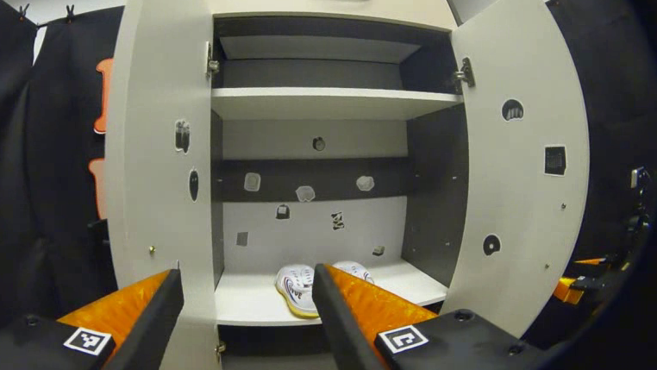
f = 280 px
The surface at [65, 77] has a depth from the camera of fifty-eight centimetres.
Between the surface at [88, 245] and the surface at [336, 297], the one that lies farther from the camera is the surface at [88, 245].
The depth of the surface at [43, 192] is fifty-six centimetres.
The camera's distance to the surface at [177, 155] comes out to twenty-four centimetres.
The surface at [343, 199] has a depth from the camera of seventy-seven centimetres.
Along the camera's viewing axis, the surface at [429, 318] is ten centimetres out.
The surface at [177, 155] and the surface at [43, 192] are eighty-six centimetres apart.
